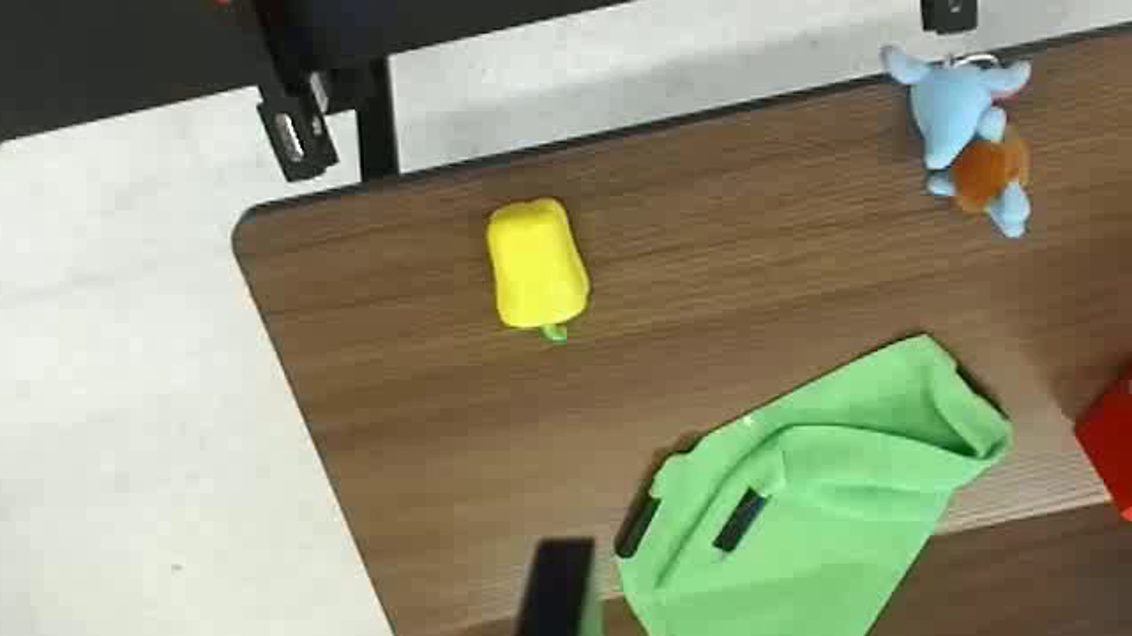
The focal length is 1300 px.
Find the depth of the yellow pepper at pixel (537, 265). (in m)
0.644 meters

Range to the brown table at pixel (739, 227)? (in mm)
674 millimeters

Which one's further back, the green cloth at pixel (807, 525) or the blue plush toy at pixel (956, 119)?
The green cloth

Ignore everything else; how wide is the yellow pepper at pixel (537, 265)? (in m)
0.047 meters

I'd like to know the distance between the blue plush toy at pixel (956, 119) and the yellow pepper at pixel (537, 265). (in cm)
21.5 centimeters

